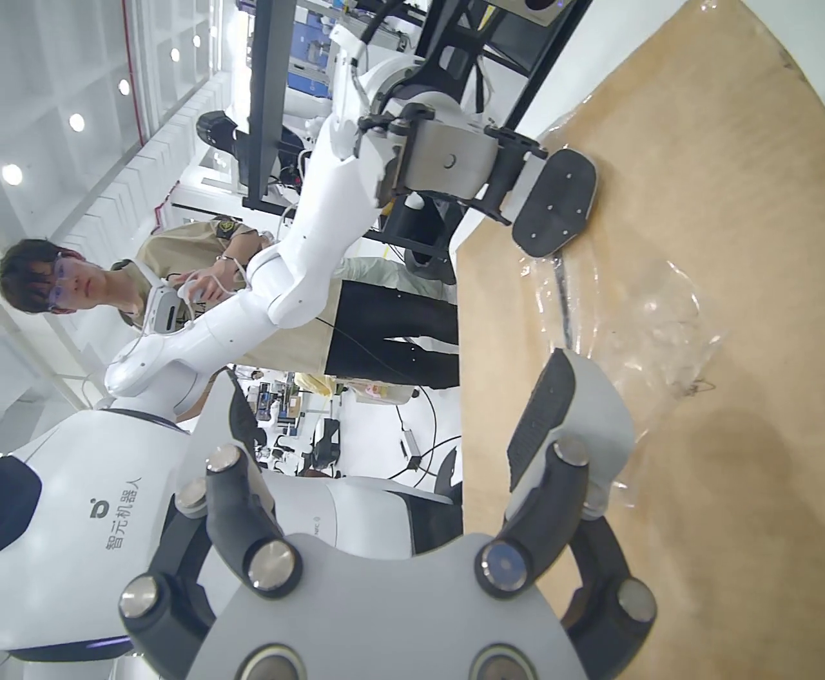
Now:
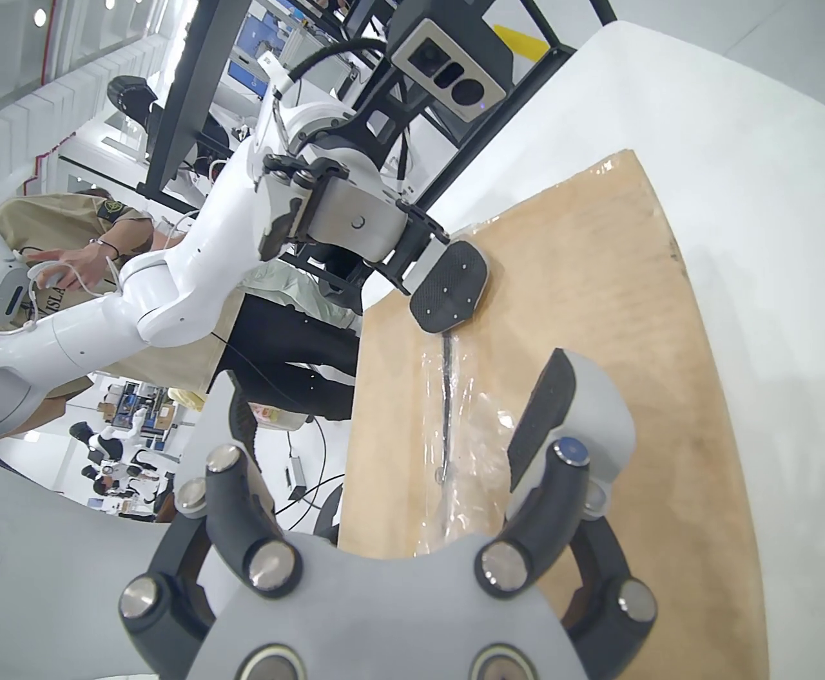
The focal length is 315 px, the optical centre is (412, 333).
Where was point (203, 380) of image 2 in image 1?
[320, 362]
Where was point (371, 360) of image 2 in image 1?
[474, 297]
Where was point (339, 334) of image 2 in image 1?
[433, 304]
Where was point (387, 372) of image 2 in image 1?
[488, 300]
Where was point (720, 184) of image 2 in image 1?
out of view
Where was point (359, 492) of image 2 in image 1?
[478, 414]
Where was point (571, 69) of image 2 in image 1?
out of view
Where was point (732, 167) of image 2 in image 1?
out of view
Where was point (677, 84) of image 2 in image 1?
out of view
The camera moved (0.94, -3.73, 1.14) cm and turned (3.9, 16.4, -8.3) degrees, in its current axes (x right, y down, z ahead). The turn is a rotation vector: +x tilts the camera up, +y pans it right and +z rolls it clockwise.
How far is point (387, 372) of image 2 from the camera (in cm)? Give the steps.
Match in image 1: (488, 300)
Lens distortion: small
With the camera's turn undone = (488, 300) rotated by (-3.9, -16.4, 8.3) degrees = (399, 327)
Disparity in y = 327 - 372 = -45 px
Pixels from centre = 327 - 333 = -6 px
Depth = (focal length * move down - pixels from centre * move ahead) / disparity = (315 * (-3.73) - (-6) * 1.14) / (-45) = (-1174.95 - (-6.84)) / (-45) = -1168.11 / (-45) = 26.0 cm
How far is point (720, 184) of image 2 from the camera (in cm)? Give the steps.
Match in image 1: out of view, so can't triangulate
Depth by eye ≈ 25.0 cm
